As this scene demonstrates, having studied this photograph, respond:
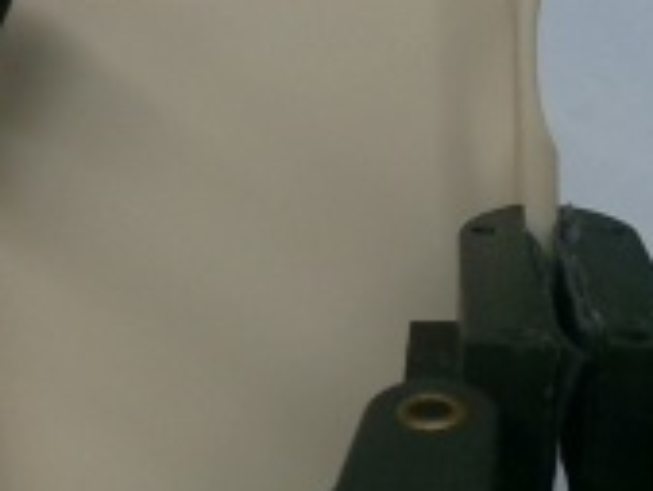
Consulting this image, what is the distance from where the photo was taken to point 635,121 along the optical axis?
26.5 centimetres

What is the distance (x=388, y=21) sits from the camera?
0.307 feet

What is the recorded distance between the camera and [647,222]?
0.240 metres

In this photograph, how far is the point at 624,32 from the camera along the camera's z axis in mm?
292

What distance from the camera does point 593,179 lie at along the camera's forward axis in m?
0.253

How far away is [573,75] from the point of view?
282 mm
